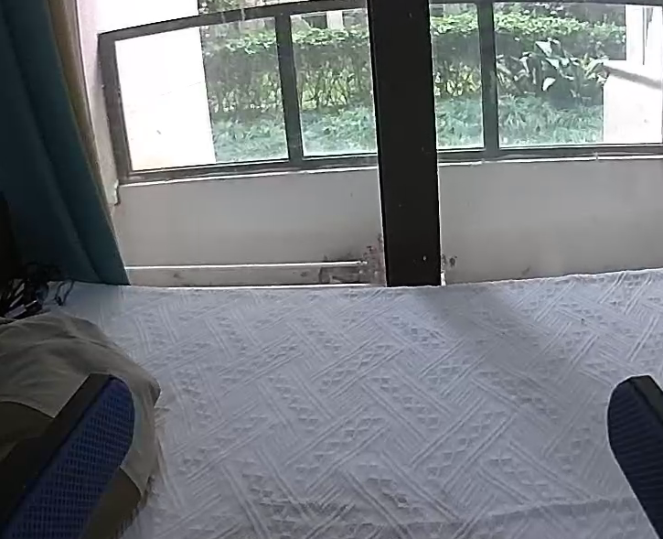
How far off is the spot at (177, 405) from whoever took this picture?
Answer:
About 0.446 m
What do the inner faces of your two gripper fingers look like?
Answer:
They are dark blue with a fine grid-like texture and black edges.
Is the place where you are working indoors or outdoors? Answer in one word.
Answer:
Indoors
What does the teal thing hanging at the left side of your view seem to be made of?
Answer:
Fabric
